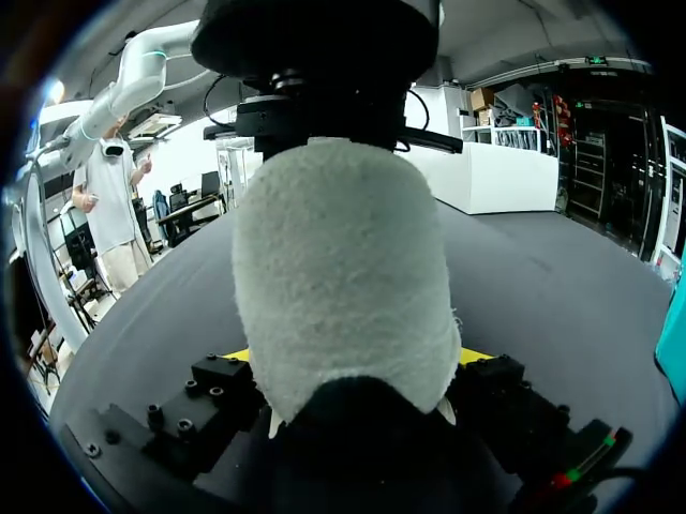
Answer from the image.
Tell which is farther away: the spot at pixel (532, 257) or the spot at pixel (542, 236). -> The spot at pixel (542, 236)
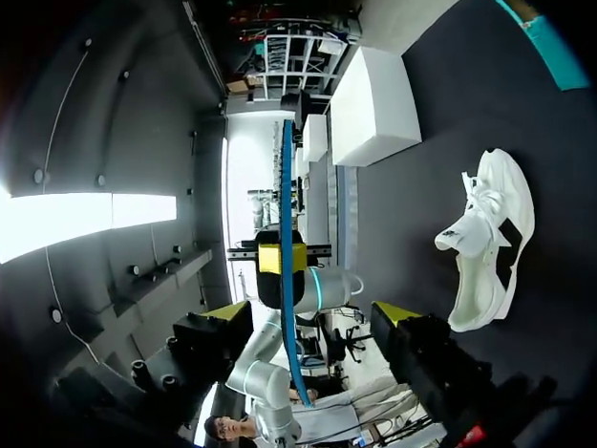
Tell which is farther away: the spot at pixel (325, 163) or the spot at pixel (338, 224). -> The spot at pixel (325, 163)
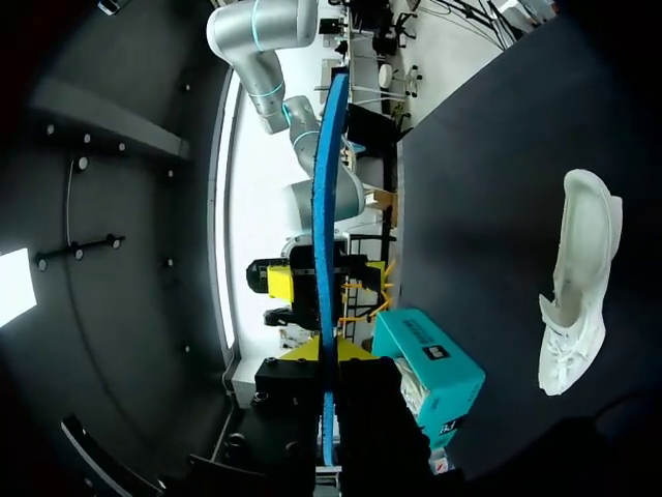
Tell which is farther away: the spot at pixel (275, 363) or the spot at pixel (393, 188). -> The spot at pixel (393, 188)
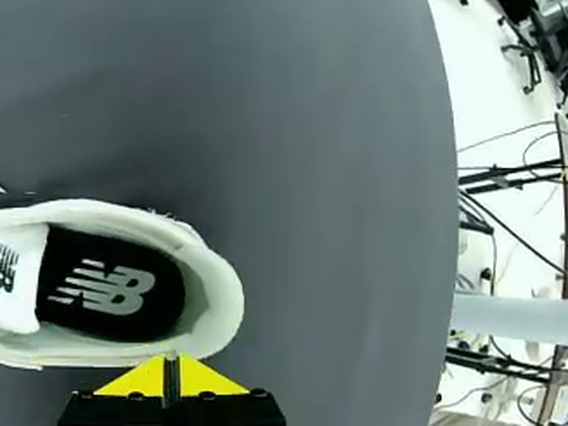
Tell which is farther away: the spot at pixel (75, 21) or the spot at pixel (21, 245). -> The spot at pixel (75, 21)
